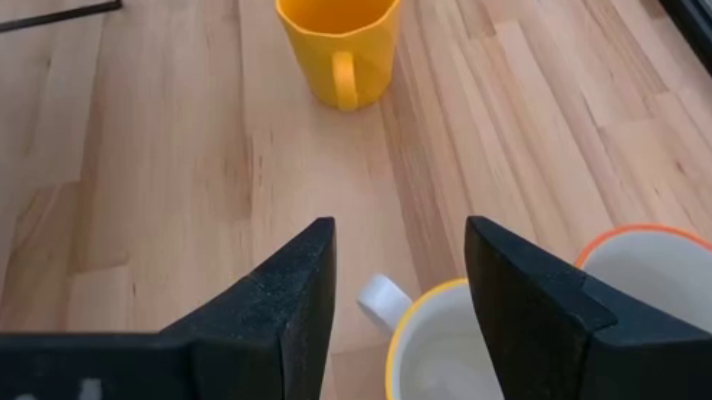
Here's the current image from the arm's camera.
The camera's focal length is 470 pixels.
Operator: Suppose a robot labels objects in order along a horizontal pass, and the yellow-rimmed mug at [445, 360] gets an earlier label than the orange-rimmed mug at [675, 288]. Did it start at the right or left? Answer in JSON.
Robot: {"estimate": "left"}
Operator: After rotating the image 360 degrees, does the yellow-rimmed mug at [445, 360] appear to the left of the orange-rimmed mug at [675, 288]? Answer in JSON.
Robot: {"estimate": "yes"}
